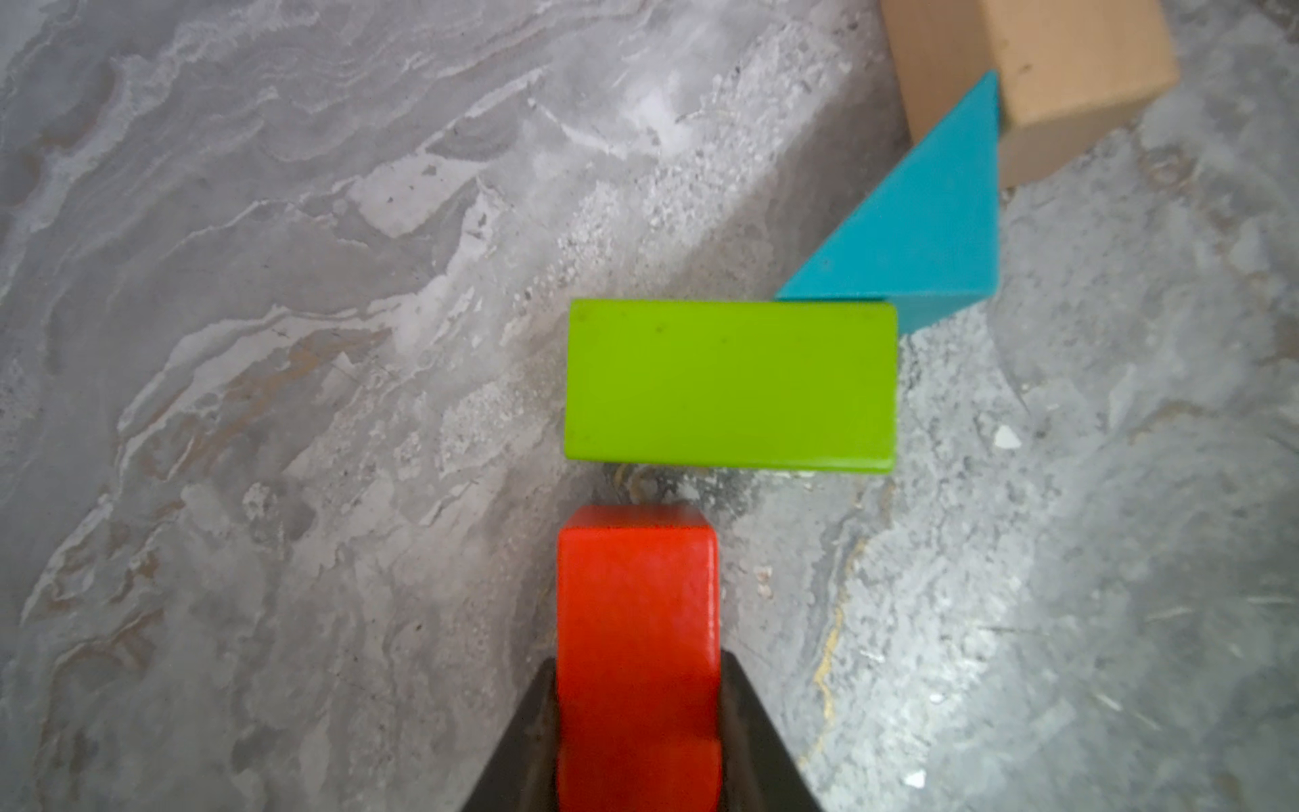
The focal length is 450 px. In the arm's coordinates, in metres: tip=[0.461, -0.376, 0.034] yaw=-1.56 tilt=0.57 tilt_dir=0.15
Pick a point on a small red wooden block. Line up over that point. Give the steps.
Small red wooden block: at (637, 634)
Going straight down, the gripper lands at: (638, 672)
Offset right in the image ≈ 0.001 m
Offset up in the image ≈ 0.014 m
Image right, in the arm's axes = (cos(yaw), sin(yaw)) = (cos(-1.56), sin(-1.56)) = (0.011, -1.000)
Image up, in the arm's axes = (-sin(yaw), cos(yaw)) = (1.000, 0.011)
Move = offset right × image right + offset up × image up = 0.001 × (0.011, -1.000) + 0.014 × (1.000, 0.011) = (0.014, -0.001) m
Goal = tip + move = (0.461, -0.376) + (0.014, -0.001) = (0.475, -0.377) m
Distance to move = √(0.014² + (-0.001)²) = 0.014 m
Lined up before moving (within 0.02 m)? 0.014 < 0.02, so yes
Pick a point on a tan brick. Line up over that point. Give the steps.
Tan brick: at (1053, 62)
Going straight down, the gripper lands at: (638, 672)
Offset right in the image ≈ 0.074 m
Offset up in the image ≈ 0.106 m
Image right, in the arm's axes = (cos(yaw), sin(yaw)) = (cos(-1.56), sin(-1.56)) = (0.011, -1.000)
Image up, in the arm's axes = (-sin(yaw), cos(yaw)) = (1.000, 0.011)
Move = offset right × image right + offset up × image up = 0.074 × (0.011, -1.000) + 0.106 × (1.000, 0.011) = (0.107, -0.073) m
Goal = tip + move = (0.461, -0.376) + (0.107, -0.073) = (0.568, -0.449) m
Distance to move = √(0.107² + (-0.073)²) = 0.130 m
Lined up before moving (within 0.02 m)? 0.130 ≥ 0.02, so no
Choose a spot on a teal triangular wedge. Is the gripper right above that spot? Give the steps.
Teal triangular wedge: at (915, 231)
Going straight down, the gripper lands at: (638, 672)
Offset right in the image ≈ 0.052 m
Offset up in the image ≈ 0.079 m
Image right, in the arm's axes = (cos(yaw), sin(yaw)) = (cos(-1.56), sin(-1.56)) = (0.011, -1.000)
Image up, in the arm's axes = (-sin(yaw), cos(yaw)) = (1.000, 0.011)
Move = offset right × image right + offset up × image up = 0.052 × (0.011, -1.000) + 0.079 × (1.000, 0.011) = (0.080, -0.051) m
Goal = tip + move = (0.461, -0.376) + (0.080, -0.051) = (0.541, -0.427) m
Distance to move = √(0.080² + (-0.051)²) = 0.095 m
Lined up (within 0.02 m)? 0.095 ≥ 0.02, so no
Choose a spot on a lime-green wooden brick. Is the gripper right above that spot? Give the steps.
Lime-green wooden brick: at (732, 384)
Going straight down, the gripper lands at: (638, 672)
Offset right in the image ≈ 0.019 m
Offset up in the image ≈ 0.055 m
Image right, in the arm's axes = (cos(yaw), sin(yaw)) = (cos(-1.56), sin(-1.56)) = (0.011, -1.000)
Image up, in the arm's axes = (-sin(yaw), cos(yaw)) = (1.000, 0.011)
Move = offset right × image right + offset up × image up = 0.019 × (0.011, -1.000) + 0.055 × (1.000, 0.011) = (0.055, -0.018) m
Goal = tip + move = (0.461, -0.376) + (0.055, -0.018) = (0.516, -0.394) m
Distance to move = √(0.055² + (-0.018)²) = 0.058 m
Lined up (within 0.02 m)? 0.058 ≥ 0.02, so no
